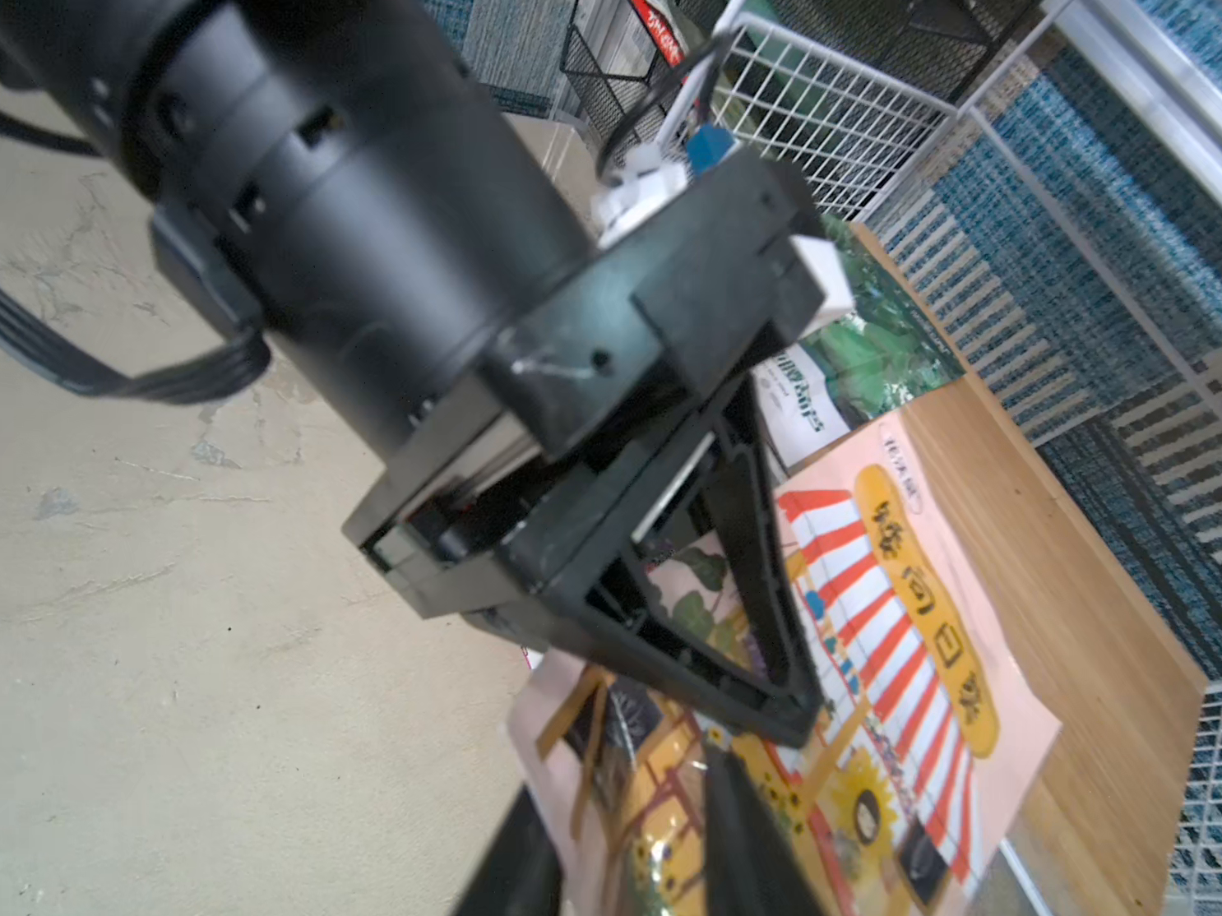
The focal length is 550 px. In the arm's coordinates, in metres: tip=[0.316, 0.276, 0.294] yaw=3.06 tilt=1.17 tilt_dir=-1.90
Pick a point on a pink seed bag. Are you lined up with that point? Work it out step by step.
Pink seed bag: at (925, 668)
Going straight down, the gripper lands at: (625, 793)
Offset right in the image ~ 0.108 m
Offset up in the image ~ 0.041 m
Image right, in the arm's axes = (cos(yaw), sin(yaw)) = (cos(3.06), sin(3.06)) = (-0.997, 0.082)
Image up, in the arm's axes = (-sin(yaw), cos(yaw)) = (-0.082, -0.997)
Move = offset right * image right + offset up * image up = 0.108 * (-0.997, 0.082) + 0.041 * (-0.082, -0.997) = (-0.111, -0.032) m
Goal = tip + move = (0.316, 0.276) + (-0.111, -0.032) = (0.205, 0.244) m
Length of the move = sqrt((-0.111)**2 + (-0.032)**2) = 0.116 m
Lined up (within 0.02 m)? 0.116 >= 0.02, so no
